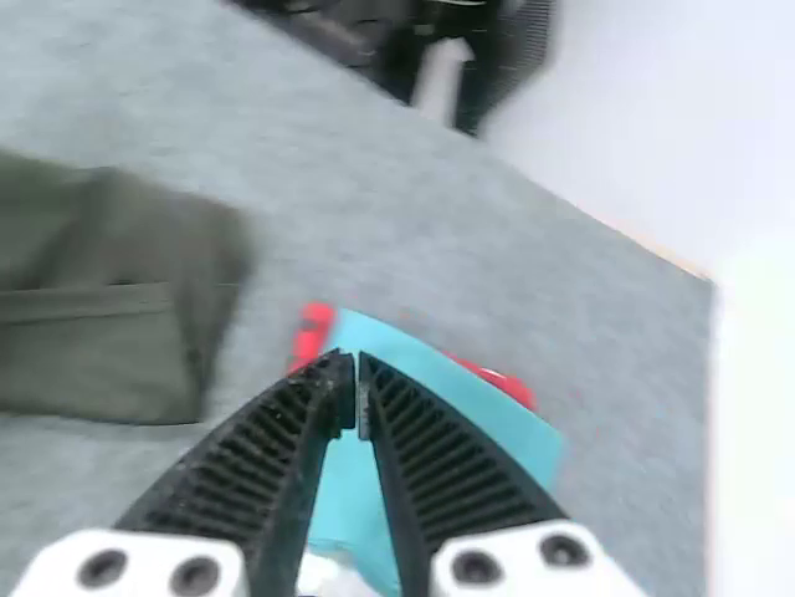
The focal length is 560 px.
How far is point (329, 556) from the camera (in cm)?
28.9
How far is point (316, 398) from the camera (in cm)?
11.5
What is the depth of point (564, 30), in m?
1.032
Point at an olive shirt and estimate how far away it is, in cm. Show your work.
Position in the image: (122, 268)
Opposite edges: (104, 420), (126, 175)
Span in the image = √((126 - 104)² + (420 - 175)²) = 246 px
Actual span ≈ 14.5 cm
Distance = focal length · actual span / span in the image = 560 · 14.5 / 246 = 33.0 cm
